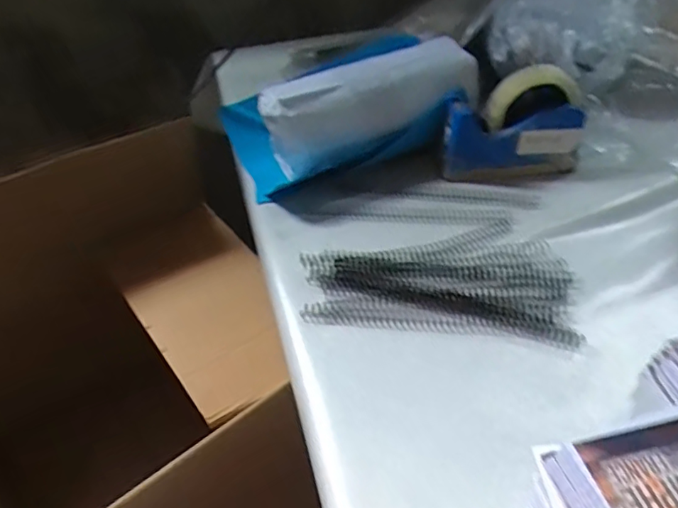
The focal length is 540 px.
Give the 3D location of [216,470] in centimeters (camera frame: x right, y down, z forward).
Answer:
(-12.1, 21.5, 53.5)

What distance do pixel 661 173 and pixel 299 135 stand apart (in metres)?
0.434

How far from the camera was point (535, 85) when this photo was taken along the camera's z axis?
589 mm

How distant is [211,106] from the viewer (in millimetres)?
801

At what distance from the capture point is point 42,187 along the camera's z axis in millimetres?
659

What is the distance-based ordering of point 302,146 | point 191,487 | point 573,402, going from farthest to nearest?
point 302,146, point 191,487, point 573,402

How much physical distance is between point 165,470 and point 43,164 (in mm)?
360

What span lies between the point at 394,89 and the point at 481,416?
354 millimetres

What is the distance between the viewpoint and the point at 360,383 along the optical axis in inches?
17.81

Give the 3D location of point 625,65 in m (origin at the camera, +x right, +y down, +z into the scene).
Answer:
(0.349, -0.229, 0.654)

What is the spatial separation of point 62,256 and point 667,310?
0.800 metres

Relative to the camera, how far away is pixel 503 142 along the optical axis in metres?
0.614

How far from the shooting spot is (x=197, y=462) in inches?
20.98

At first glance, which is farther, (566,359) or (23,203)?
(23,203)

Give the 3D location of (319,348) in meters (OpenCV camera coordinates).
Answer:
(-0.017, 0.084, 0.475)

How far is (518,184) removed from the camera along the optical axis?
635mm

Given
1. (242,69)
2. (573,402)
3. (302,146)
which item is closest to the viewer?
(573,402)

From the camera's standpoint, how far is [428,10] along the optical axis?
690 millimetres

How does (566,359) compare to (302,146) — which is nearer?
(566,359)

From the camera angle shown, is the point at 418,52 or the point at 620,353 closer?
the point at 620,353

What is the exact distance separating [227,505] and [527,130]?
512 mm

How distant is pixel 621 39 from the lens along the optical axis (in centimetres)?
61.4

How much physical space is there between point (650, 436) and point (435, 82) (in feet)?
1.399
